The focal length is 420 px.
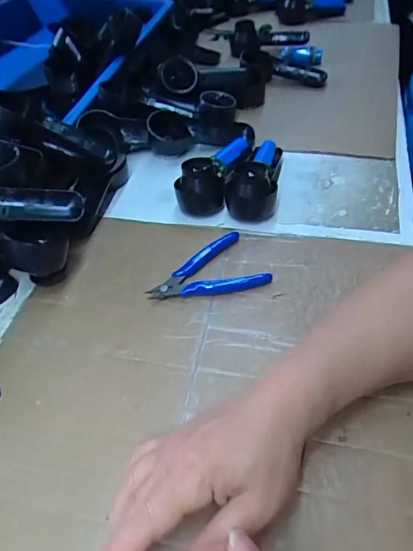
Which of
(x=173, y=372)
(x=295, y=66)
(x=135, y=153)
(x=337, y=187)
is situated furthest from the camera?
(x=295, y=66)

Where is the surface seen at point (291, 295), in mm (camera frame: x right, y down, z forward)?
(85, 20, 416)

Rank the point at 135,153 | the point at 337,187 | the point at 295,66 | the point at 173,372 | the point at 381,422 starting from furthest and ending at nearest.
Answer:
1. the point at 295,66
2. the point at 135,153
3. the point at 337,187
4. the point at 173,372
5. the point at 381,422

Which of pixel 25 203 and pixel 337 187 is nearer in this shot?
pixel 25 203

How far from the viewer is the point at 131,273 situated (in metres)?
0.457

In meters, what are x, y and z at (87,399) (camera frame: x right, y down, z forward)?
(-0.102, 0.106, 0.360)

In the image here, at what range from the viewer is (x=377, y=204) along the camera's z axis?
1.649 feet

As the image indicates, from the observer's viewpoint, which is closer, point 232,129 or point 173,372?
point 173,372

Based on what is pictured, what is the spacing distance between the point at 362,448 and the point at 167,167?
43.3cm

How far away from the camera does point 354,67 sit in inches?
32.91

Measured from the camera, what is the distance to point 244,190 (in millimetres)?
478

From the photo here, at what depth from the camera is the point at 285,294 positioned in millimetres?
418

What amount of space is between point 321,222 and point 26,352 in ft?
1.139

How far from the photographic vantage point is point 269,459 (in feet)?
0.835

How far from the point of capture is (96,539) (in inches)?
11.34

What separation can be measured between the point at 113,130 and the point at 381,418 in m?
0.499

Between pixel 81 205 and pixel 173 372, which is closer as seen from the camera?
pixel 173 372

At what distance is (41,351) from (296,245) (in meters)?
0.286

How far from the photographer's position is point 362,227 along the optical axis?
0.477 meters

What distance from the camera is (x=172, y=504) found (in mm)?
242

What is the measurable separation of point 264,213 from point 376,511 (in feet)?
1.029

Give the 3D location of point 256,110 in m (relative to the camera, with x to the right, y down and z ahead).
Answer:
(0.082, -0.269, 0.683)

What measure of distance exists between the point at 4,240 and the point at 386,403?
0.367m
